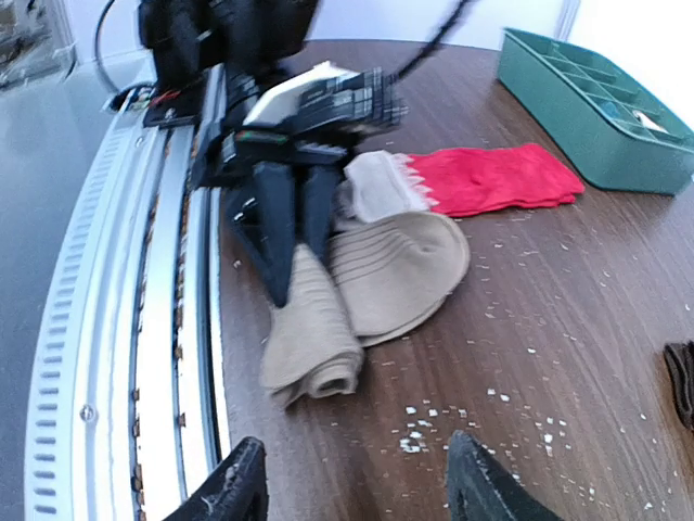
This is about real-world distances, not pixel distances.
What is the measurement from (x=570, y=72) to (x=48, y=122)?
77.2cm

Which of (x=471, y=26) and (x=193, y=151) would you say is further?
(x=471, y=26)

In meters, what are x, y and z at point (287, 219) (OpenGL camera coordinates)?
(-0.035, 0.021, -0.199)

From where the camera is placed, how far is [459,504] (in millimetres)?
82

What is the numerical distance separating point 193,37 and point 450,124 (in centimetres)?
28.7

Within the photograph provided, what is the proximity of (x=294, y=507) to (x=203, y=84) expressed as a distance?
0.444 metres

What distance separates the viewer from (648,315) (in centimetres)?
25.0

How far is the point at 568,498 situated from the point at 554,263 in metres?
0.185

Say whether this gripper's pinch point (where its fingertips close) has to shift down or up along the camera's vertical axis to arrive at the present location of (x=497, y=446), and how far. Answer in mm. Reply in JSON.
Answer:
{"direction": "down", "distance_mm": 55}

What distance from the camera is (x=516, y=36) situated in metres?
0.467

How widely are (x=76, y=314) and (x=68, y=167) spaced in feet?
0.646

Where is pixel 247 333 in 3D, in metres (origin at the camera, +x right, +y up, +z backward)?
(-0.065, -0.047, -0.219)

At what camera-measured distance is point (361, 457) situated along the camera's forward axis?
0.588 feet

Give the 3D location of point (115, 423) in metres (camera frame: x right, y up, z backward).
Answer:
(-0.139, -0.097, -0.171)

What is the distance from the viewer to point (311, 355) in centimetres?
17.0

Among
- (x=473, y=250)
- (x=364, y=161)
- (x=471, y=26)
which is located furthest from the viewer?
(x=471, y=26)

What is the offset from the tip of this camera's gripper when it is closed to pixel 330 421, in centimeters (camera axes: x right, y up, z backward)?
(-1.4, -3.6, -9.9)

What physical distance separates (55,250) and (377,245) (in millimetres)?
266

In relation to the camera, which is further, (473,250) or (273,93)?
(473,250)

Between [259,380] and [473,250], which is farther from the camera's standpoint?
[473,250]

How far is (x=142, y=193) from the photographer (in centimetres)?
28.7

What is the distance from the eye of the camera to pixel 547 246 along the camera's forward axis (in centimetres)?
28.7

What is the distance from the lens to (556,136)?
387 millimetres

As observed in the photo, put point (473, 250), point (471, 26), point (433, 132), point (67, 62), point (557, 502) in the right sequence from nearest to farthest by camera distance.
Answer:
point (557, 502)
point (473, 250)
point (433, 132)
point (67, 62)
point (471, 26)

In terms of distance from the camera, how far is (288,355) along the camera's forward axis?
0.576 ft

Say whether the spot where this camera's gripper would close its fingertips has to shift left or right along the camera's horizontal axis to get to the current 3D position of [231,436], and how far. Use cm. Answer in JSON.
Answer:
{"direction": "left", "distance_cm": 6.8}

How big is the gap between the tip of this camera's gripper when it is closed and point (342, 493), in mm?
101
